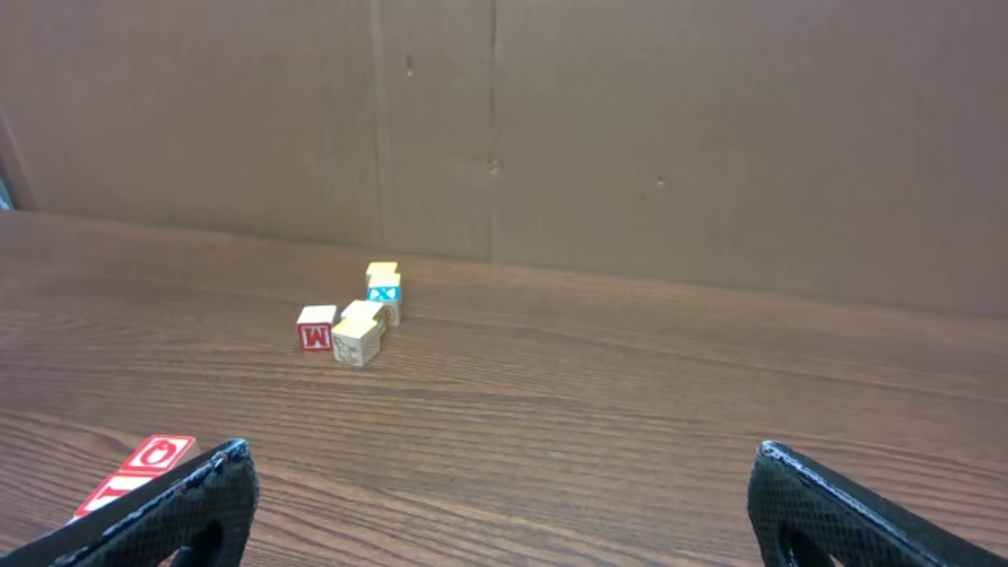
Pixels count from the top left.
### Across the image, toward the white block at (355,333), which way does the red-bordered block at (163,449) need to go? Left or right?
right

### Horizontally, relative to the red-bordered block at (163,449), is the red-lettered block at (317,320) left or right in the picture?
right

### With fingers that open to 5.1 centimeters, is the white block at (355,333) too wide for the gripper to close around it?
no

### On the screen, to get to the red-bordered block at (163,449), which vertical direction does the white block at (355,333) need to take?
down

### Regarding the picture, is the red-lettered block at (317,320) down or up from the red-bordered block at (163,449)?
up

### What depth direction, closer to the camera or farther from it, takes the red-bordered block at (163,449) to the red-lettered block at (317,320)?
farther

